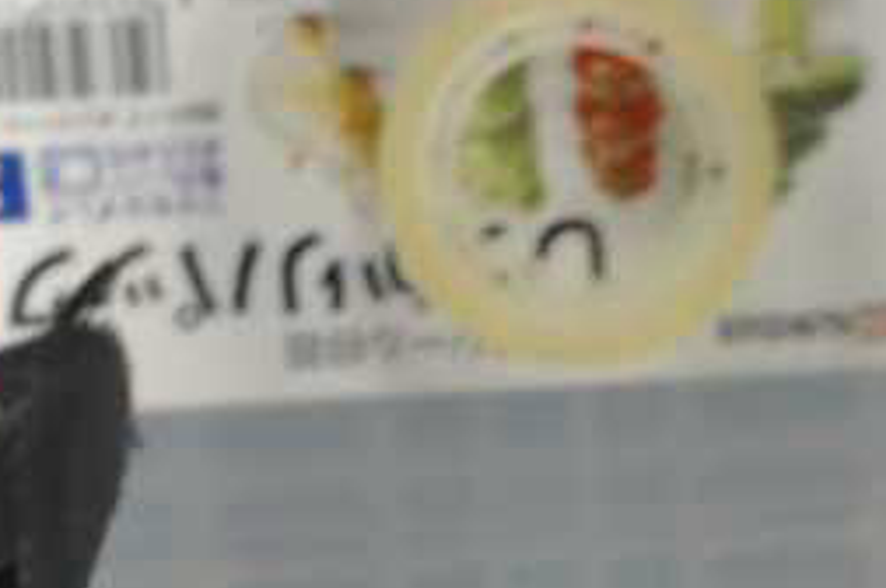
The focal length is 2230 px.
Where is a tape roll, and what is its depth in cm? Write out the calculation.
Location: (695, 166)
Endpoints: (379, 168), (775, 168)
Apparent span = 775 - 379 = 396 px
Real span: about 4.4 cm
Depth = focal length * real span / apparent span = 2230 * 4.4 / 396 = 24.8 cm
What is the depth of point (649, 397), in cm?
25.2
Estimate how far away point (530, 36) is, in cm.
24.7
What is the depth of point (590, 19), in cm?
24.7
